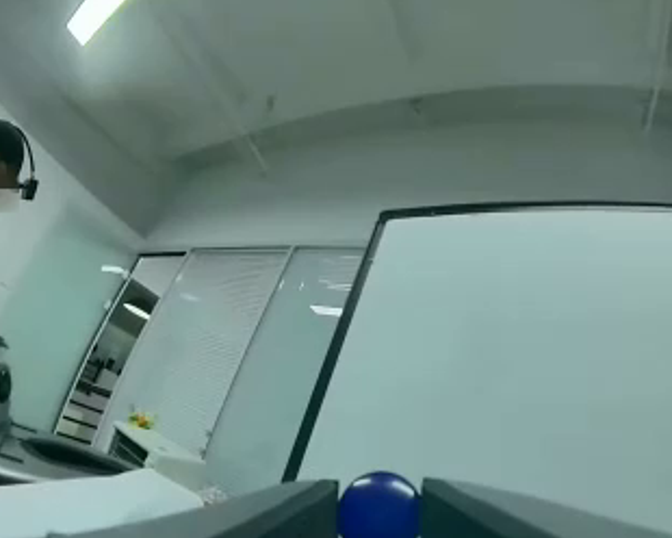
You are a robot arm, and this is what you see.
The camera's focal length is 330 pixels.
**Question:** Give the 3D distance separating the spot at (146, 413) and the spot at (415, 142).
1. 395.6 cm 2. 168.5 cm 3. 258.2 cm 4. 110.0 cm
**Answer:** 3

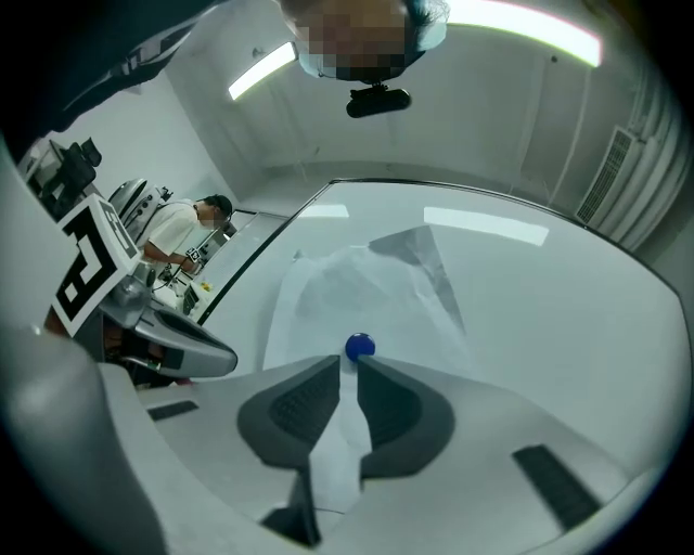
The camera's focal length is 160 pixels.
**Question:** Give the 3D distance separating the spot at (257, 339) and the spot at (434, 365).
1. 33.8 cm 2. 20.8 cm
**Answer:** 2

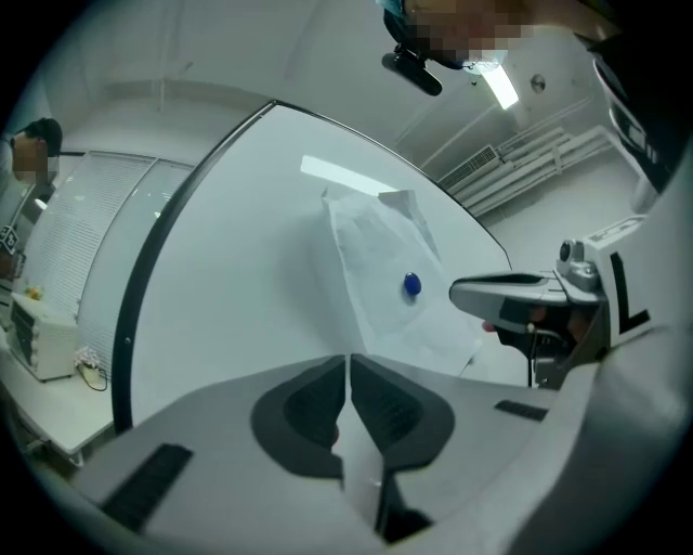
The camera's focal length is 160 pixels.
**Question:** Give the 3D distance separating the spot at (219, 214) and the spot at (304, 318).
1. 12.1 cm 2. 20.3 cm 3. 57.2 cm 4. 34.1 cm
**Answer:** 1

